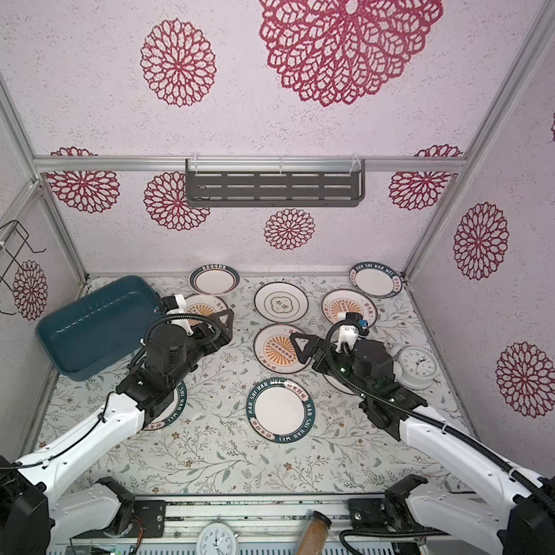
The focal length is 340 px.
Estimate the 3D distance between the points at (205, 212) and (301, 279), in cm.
41.7
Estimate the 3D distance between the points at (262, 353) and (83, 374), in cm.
50.1
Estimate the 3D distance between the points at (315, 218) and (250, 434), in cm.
70.0
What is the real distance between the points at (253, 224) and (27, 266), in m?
0.69
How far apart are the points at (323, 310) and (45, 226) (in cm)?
92.0
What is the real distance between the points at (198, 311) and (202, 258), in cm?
22.7
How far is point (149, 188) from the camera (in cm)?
102.7
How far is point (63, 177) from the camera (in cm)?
99.4
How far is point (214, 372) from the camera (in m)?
0.99
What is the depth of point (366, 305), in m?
1.15
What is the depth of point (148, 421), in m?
0.58
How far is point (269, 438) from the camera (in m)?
0.86
